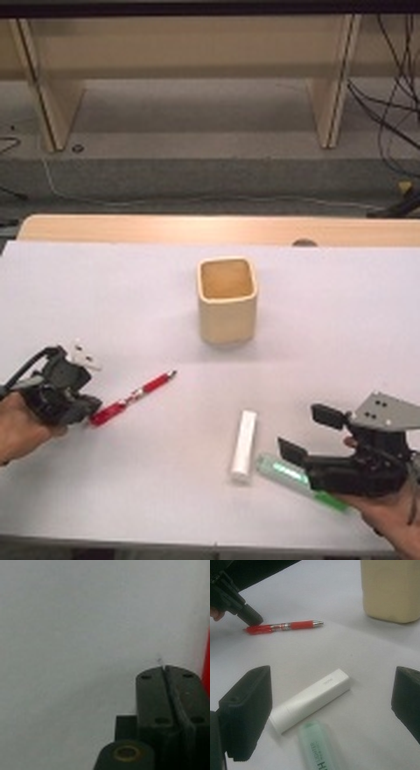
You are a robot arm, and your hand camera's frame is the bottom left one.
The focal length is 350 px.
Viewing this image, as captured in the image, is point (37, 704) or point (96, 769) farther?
point (37, 704)

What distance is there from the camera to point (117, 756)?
0.068 meters

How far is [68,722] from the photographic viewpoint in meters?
0.114

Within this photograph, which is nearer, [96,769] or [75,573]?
[96,769]

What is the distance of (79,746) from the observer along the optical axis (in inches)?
4.42

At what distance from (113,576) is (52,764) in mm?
65

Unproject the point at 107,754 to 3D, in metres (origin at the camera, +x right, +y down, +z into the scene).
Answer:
(0.001, 0.017, 0.068)

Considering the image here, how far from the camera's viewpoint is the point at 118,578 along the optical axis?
0.121 m

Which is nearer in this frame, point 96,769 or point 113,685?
point 96,769

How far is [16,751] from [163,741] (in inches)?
2.32

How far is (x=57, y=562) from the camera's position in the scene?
0.125 meters

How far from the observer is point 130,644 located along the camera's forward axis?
0.382ft

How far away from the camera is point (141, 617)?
0.118 metres

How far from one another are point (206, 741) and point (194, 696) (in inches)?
0.53

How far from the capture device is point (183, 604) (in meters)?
0.117

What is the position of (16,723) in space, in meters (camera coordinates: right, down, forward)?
(-0.028, 0.019, 0.116)

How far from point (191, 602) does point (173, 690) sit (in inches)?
1.66

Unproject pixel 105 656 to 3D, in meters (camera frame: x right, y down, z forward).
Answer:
(0.001, -0.003, 0.117)

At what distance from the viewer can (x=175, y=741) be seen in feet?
0.240

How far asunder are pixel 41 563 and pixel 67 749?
6.4cm
